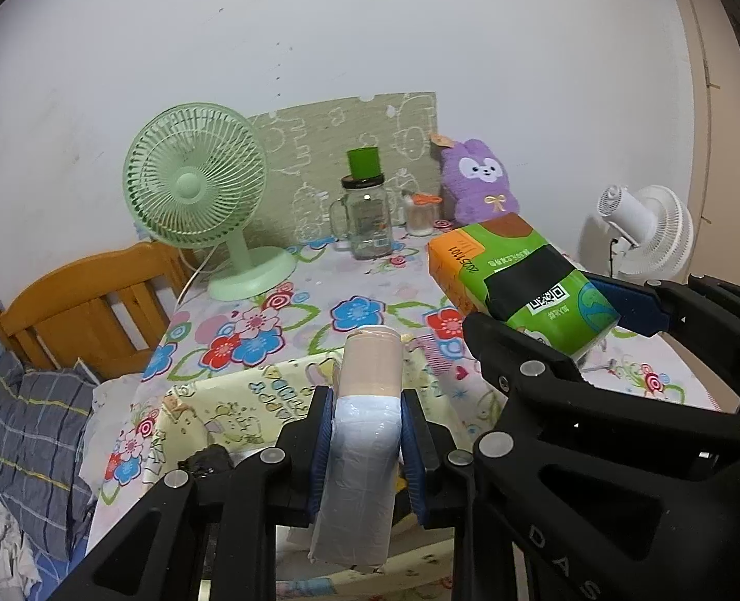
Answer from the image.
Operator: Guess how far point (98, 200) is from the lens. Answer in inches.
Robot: around 19.5 in
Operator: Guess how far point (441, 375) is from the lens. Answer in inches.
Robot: around 12.3 in
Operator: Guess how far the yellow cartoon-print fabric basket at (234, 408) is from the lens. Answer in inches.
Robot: around 8.5 in
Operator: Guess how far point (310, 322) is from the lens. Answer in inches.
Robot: around 16.5 in
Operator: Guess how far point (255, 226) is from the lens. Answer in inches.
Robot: around 24.5 in
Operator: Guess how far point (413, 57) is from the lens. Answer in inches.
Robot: around 19.2 in
